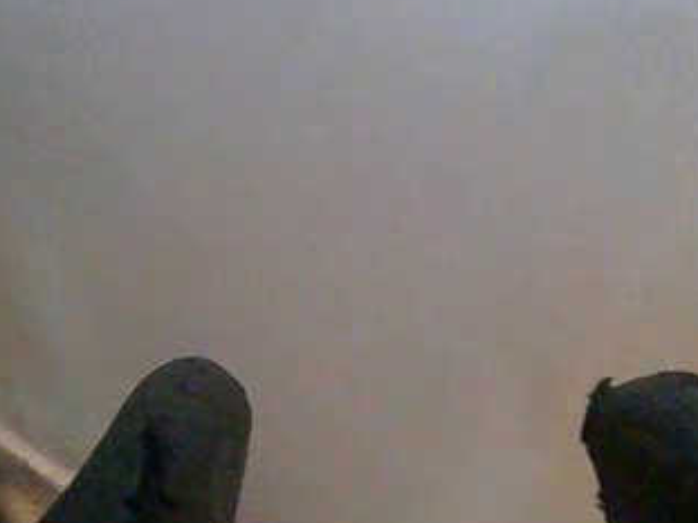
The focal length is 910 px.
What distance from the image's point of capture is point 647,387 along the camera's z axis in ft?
0.301

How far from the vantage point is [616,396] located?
0.308ft

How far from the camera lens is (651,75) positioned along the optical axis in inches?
9.24

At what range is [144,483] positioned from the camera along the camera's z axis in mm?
73

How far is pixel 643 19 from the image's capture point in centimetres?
22.6

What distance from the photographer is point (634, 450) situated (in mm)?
87

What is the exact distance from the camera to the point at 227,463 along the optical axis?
8.8cm
